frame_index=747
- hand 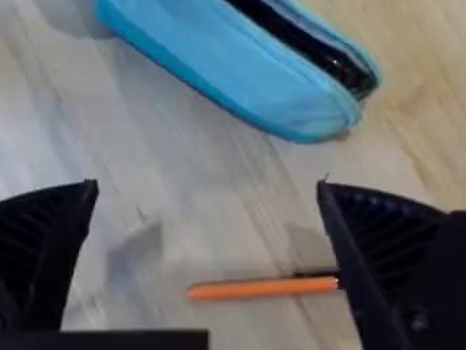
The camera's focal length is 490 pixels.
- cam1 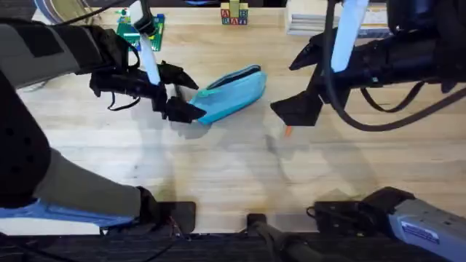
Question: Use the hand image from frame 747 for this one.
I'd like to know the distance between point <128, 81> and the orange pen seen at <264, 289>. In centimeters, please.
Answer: 19.8 centimeters

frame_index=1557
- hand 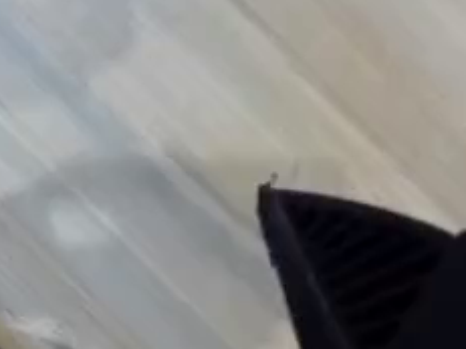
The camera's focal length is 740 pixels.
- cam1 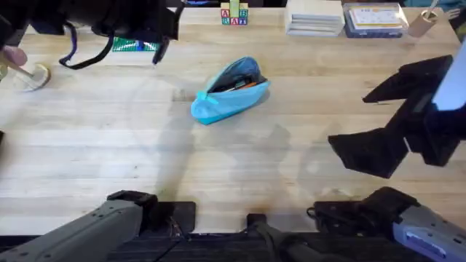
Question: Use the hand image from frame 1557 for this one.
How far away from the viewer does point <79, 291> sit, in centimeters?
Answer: 43.5 centimeters

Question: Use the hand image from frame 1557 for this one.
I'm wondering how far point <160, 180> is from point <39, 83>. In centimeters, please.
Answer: 9.2 centimeters

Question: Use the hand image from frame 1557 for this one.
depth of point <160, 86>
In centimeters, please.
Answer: 43.4 centimeters

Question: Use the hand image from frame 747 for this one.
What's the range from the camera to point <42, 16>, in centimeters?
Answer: 39.8 centimeters

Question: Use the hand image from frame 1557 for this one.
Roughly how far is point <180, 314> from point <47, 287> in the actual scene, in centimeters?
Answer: 8.1 centimeters

